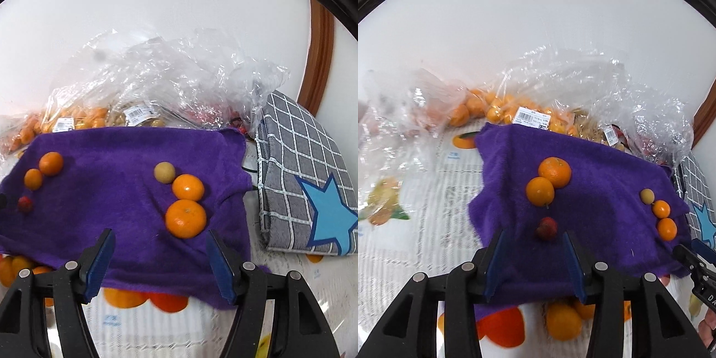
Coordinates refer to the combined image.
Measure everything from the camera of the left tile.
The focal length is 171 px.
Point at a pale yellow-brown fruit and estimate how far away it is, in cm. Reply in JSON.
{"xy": [163, 172], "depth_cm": 20.5}
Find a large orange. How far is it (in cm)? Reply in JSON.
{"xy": [186, 218], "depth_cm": 15.8}
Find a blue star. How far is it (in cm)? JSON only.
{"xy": [305, 188], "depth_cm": 18.4}
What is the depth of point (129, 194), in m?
0.21
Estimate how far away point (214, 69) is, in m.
0.21
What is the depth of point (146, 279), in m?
0.12
